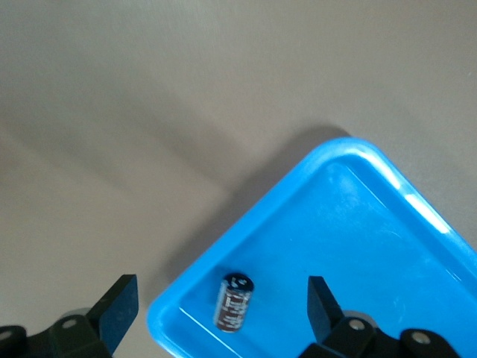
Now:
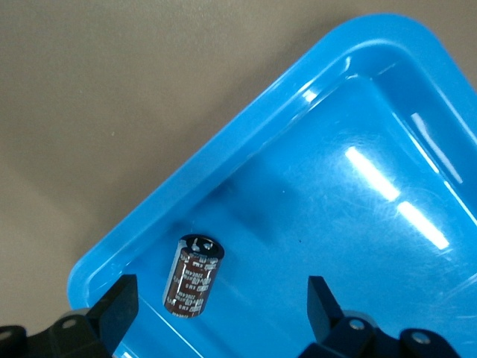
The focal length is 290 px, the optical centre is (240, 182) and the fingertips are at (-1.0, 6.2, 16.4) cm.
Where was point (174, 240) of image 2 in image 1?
[217, 279]
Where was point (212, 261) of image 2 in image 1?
[247, 293]
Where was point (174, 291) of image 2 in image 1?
[222, 316]
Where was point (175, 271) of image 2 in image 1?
[222, 302]
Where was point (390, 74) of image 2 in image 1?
[357, 164]
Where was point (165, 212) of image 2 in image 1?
[214, 261]
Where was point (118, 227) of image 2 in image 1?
[183, 275]
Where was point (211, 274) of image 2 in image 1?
[247, 302]
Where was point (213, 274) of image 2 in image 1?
[248, 302]
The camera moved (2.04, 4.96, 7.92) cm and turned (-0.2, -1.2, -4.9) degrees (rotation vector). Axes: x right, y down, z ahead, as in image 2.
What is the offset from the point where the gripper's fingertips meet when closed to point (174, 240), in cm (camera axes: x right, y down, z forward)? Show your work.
Match in image 1: (217, 279)
Lens distortion: small
Without the rotation = (217, 279) rotated by (0.2, 1.2, 4.9) degrees = (215, 276)
Disparity in x = 215 - 174 = 41 px
Pixels from centre = 215 - 240 = -25 px
Depth = (focal length × move right - pixels from centre × move ahead) / disparity = (290 × 2.04 - (-25) × 7.92) / 41 = (591.6 - (-198)) / 41 = 789.6 / 41 = 19.3 cm
Right of the camera = (x - centre x) × depth / focal length = (174 - 240) × 19.3 / 290 = -4.4 cm
Down from the camera = (y - centre y) × depth / focal length = (240 - 182) × 19.3 / 290 = 3.9 cm
From the fingertips = (right, down, depth) - fingertips = (-4.4, 3.9, 19.3) - (-1.0, 6.2, 16.4) = (-3.4, -2.3, 2.9) cm
If I closed now, would that point be between the fingertips? no
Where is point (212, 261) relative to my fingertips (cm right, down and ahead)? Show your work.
Match in image 1: (247, 293)
Lens distortion: small
Without the rotation = (247, 293) rotated by (0.2, 1.2, 4.9) degrees = (244, 292)
Disparity in x = 244 - 212 = 32 px
Pixels from centre = 244 - 240 = 4 px
Depth = (focal length × move right - pixels from centre × move ahead) / disparity = (290 × 2.04 - 4 × 7.92) / 32 = (591.6 - 31.68) / 32 = 559.92 / 32 = 17.5 cm
Right of the camera = (x - centre x) × depth / focal length = (212 - 240) × 17.5 / 290 = -1.7 cm
Down from the camera = (y - centre y) × depth / focal length = (261 - 182) × 17.5 / 290 = 4.8 cm
From the fingertips = (right, down, depth) - fingertips = (-1.7, 4.8, 17.5) - (-1.0, 6.2, 16.4) = (-0.7, -1.4, 1.1) cm
If I closed now, would that point be between the fingertips? maybe
